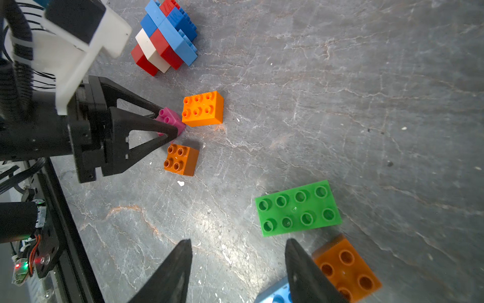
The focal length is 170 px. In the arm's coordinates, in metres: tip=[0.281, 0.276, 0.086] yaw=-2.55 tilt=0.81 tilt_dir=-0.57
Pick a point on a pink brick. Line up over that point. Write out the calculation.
Pink brick: pixel (173, 120)
Going straight down, the gripper lands at: (263, 232)
Gap right in the image ≈ -0.119 m
Gap up in the image ≈ 0.119 m
Image right, in the arm's axes = (cos(yaw), sin(yaw)) = (cos(-2.55), sin(-2.55)) = (-0.830, -0.558)
Image up, in the arm's axes = (-sin(yaw), cos(yaw)) = (0.558, -0.830)
Move = gap right * image right + gap up * image up = -0.119 * (-0.830, -0.558) + 0.119 * (0.558, -0.830) = (0.165, -0.032) m
Target = tip + move = (0.281, 0.276) + (0.165, -0.032) = (0.446, 0.244) m
Length of the move = sqrt(0.165^2 + (-0.032)^2) = 0.168 m
Lined up before the move (within 0.02 m)? 0.168 >= 0.02, so no
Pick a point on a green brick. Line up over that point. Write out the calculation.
Green brick: pixel (298, 209)
Going straight down, the gripper lands at: (263, 232)
Gap right in the image ≈ 0.030 m
Gap up in the image ≈ 0.018 m
Image right, in the arm's axes = (cos(yaw), sin(yaw)) = (cos(-2.55), sin(-2.55)) = (-0.830, -0.558)
Image up, in the arm's axes = (-sin(yaw), cos(yaw)) = (0.558, -0.830)
Move = gap right * image right + gap up * image up = 0.030 * (-0.830, -0.558) + 0.018 * (0.558, -0.830) = (-0.015, -0.032) m
Target = tip + move = (0.281, 0.276) + (-0.015, -0.032) = (0.266, 0.244) m
Length of the move = sqrt((-0.015)^2 + (-0.032)^2) = 0.035 m
Lined up before the move (within 0.02 m)? 0.035 >= 0.02, so no
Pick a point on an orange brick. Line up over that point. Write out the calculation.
Orange brick: pixel (203, 109)
Going straight down, the gripper lands at: (263, 232)
Gap right in the image ≈ -0.069 m
Gap up in the image ≈ 0.122 m
Image right, in the arm's axes = (cos(yaw), sin(yaw)) = (cos(-2.55), sin(-2.55)) = (-0.830, -0.558)
Image up, in the arm's axes = (-sin(yaw), cos(yaw)) = (0.558, -0.830)
Move = gap right * image right + gap up * image up = -0.069 * (-0.830, -0.558) + 0.122 * (0.558, -0.830) = (0.125, -0.063) m
Target = tip + move = (0.281, 0.276) + (0.125, -0.063) = (0.406, 0.213) m
Length of the move = sqrt(0.125^2 + (-0.063)^2) = 0.140 m
Lined up before the move (within 0.02 m)? 0.140 >= 0.02, so no
